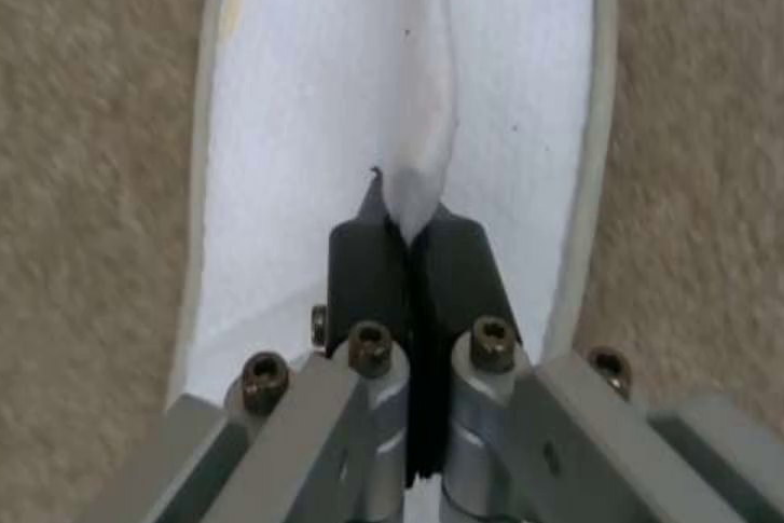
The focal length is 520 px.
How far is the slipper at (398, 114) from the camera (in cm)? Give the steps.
Actual size ≈ 12.1 cm
Opposite edges: (196, 96), (607, 133)
Apparent size = √((607 - 196)² + (133 - 96)²) = 413 px
Depth = focal length · actual size / apparent size = 520 · 12.1 / 413 = 15.2 cm
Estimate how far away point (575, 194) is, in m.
0.144
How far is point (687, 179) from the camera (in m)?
0.144
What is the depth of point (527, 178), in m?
0.144
